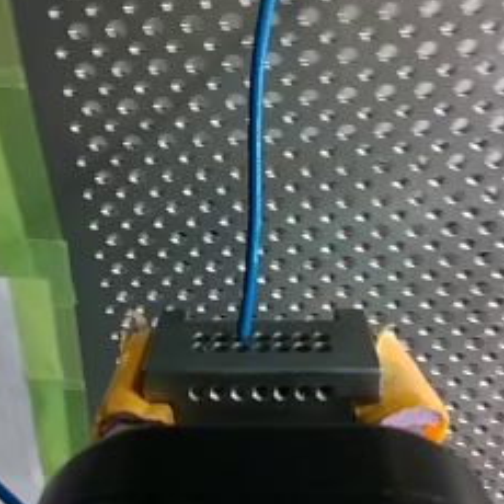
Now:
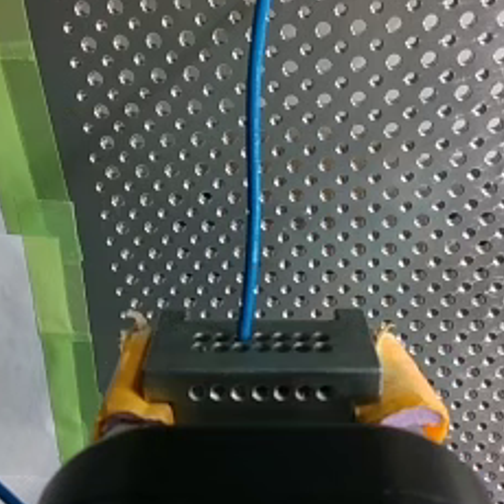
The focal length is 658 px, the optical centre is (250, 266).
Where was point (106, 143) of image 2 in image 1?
[103, 178]
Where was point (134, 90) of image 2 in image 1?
[135, 122]
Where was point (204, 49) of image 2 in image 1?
[215, 77]
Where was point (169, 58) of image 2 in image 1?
[175, 86]
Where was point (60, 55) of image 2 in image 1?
[52, 83]
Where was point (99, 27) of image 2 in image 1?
[97, 52]
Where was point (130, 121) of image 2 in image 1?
[130, 154]
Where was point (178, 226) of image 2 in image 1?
[181, 266]
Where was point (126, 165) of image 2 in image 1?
[124, 201]
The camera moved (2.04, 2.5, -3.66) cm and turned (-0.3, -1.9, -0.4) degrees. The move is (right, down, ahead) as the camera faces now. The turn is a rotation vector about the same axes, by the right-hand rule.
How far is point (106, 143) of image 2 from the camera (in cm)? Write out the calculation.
Match in image 1: (103, 178)
Lens distortion: small
Without the rotation = (103, 178) rotated by (0.3, 1.9, 0.4) degrees = (126, 174)
Disparity in y = 174 - 143 = 31 px
Pixels from centre = 174 - 266 = -92 px
Depth = (focal length * move down - pixels from centre * move ahead) / disparity = (658 * 2.5 - (-92) * (-3.66)) / 31 = (1645 - 336.72) / 31 = 1308.28 / 31 = 42.2 cm
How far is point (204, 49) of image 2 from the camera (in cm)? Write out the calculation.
Match in image 1: (215, 77)
Lens distortion: small
Without the rotation = (215, 77) rotated by (0.3, 1.9, 0.4) degrees = (238, 73)
Disparity in x = 238 - 204 = 34 px
Pixels from centre = 238 - 250 = -12 px
Depth = (focal length * move right - pixels from centre * move ahead) / disparity = (658 * 2.04 - (-12) * (-3.66)) / 34 = (1342.32 - 43.92) / 34 = 1298.4 / 34 = 38.2 cm
